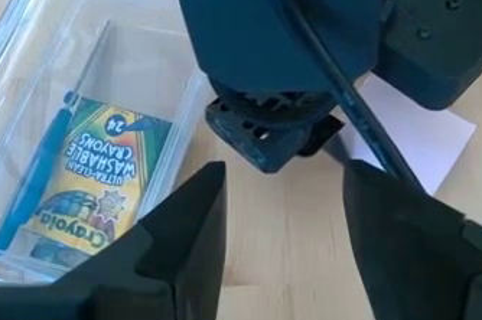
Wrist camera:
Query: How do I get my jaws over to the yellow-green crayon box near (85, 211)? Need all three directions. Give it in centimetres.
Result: 11.5 to the left, 11.7 down, 16.7 forward
